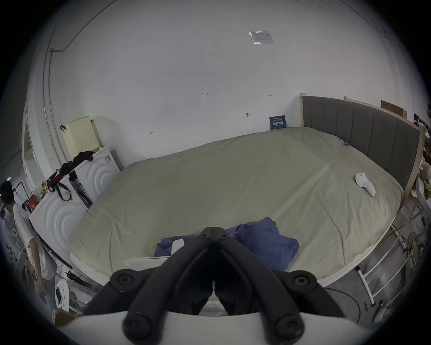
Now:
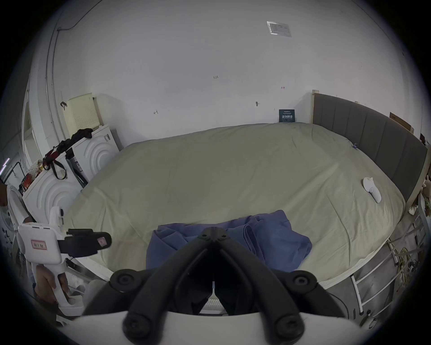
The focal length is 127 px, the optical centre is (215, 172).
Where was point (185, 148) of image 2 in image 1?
[182, 165]
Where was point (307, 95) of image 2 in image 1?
[295, 99]
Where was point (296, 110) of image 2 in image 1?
[286, 116]
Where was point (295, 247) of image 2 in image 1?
[281, 249]
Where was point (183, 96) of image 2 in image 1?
[177, 114]
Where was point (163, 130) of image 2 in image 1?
[161, 148]
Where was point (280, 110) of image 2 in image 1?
[270, 118]
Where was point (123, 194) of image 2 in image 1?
[127, 213]
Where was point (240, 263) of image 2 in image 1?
on the gripper
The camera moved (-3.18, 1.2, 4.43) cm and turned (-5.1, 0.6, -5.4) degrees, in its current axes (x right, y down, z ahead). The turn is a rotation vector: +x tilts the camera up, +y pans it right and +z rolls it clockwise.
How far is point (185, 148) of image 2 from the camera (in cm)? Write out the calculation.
Match in image 1: (182, 165)
Lens distortion: small
With the camera's turn undone = (182, 165) rotated by (5.1, -0.6, 5.4) degrees = (182, 150)
Disparity in x = 182 - 185 = -3 px, too small to triangulate
Depth ≈ 81.1 cm
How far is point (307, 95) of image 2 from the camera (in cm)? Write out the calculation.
Match in image 1: (295, 99)
Lens distortion: too large to triangulate
Depth ≈ 90.2 cm
